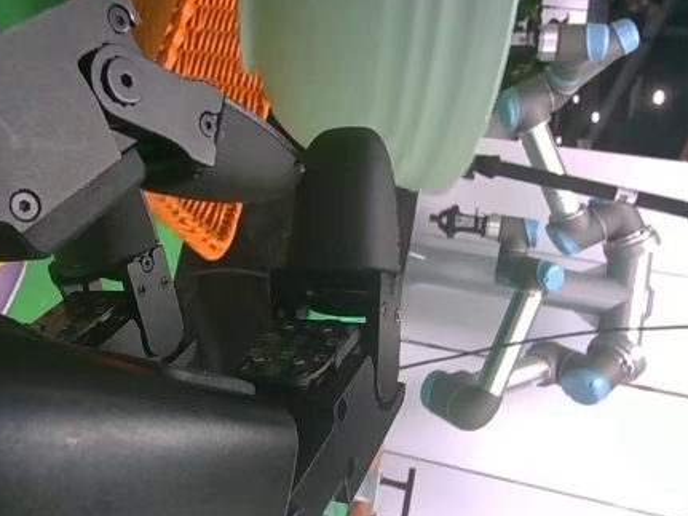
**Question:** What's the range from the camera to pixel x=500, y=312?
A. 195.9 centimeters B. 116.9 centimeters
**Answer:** A. 195.9 centimeters

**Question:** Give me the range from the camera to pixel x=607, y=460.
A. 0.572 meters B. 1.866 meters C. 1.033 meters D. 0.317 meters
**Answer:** B. 1.866 meters

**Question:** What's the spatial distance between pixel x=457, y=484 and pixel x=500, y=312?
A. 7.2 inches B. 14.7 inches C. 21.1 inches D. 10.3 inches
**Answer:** C. 21.1 inches

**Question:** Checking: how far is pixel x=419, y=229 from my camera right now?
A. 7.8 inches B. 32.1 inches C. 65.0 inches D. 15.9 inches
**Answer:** C. 65.0 inches

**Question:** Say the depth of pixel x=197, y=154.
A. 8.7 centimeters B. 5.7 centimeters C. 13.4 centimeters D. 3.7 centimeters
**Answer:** C. 13.4 centimeters

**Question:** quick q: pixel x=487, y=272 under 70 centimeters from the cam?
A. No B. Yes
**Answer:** A. No

